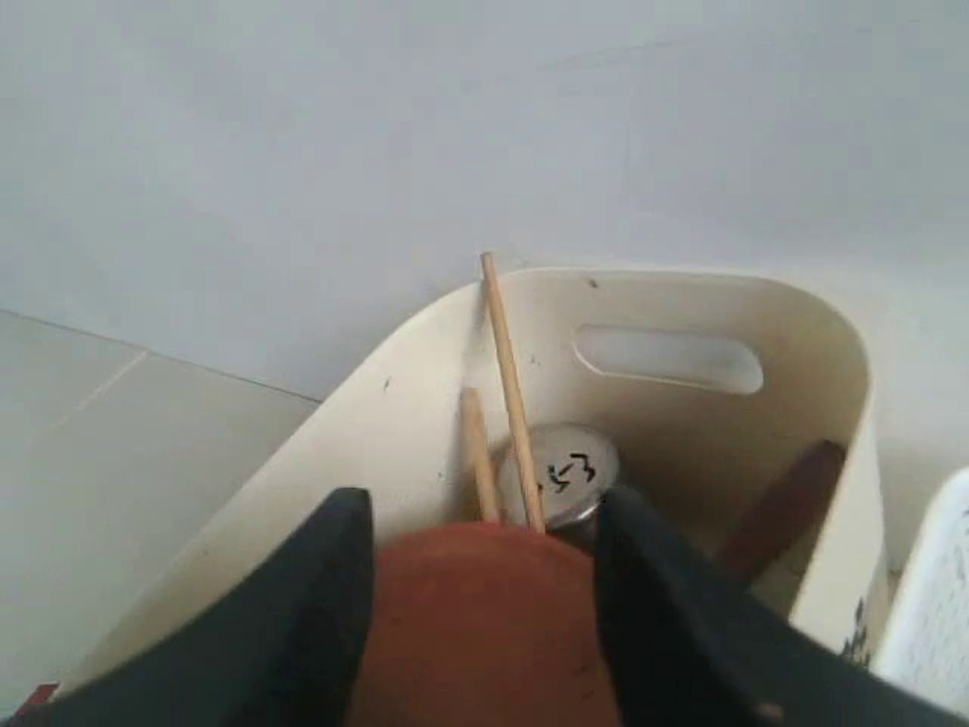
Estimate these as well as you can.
Query: How far do I need to slide sideways to line up with the chopsticks at (510, 380)? Tell me briefly.
Result: Roughly 11 mm to the right.
Query: How far to go forward till I'm level with the chopsticks at (510, 380)? Tell me briefly.
Result: About 157 mm, forward only.
